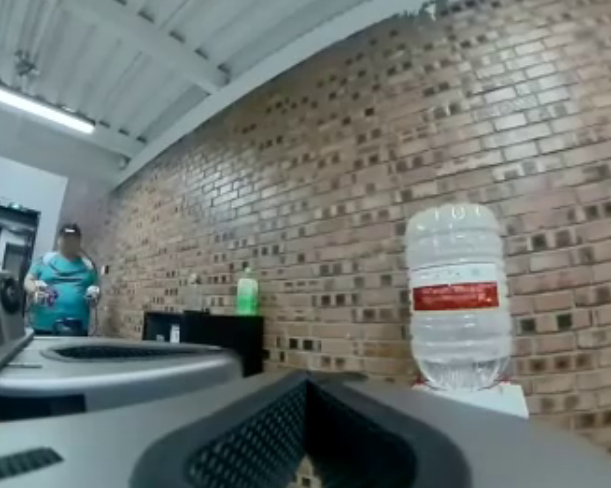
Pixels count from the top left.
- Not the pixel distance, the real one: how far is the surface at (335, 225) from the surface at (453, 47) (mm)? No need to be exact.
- 906mm
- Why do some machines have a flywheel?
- A flywheel stores rotational energy, which helps keep the machine's speed steady.
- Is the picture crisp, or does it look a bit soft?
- It looks a bit soft, with fine details such as small lettering blurred.
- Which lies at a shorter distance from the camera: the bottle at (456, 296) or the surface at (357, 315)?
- the bottle at (456, 296)
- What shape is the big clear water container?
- It is roughly a cylinder with ridged sides.
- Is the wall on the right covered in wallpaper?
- No, it is bare brick.
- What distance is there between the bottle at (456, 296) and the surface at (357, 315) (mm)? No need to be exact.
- 500mm
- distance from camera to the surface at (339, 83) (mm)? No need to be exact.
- 1267mm
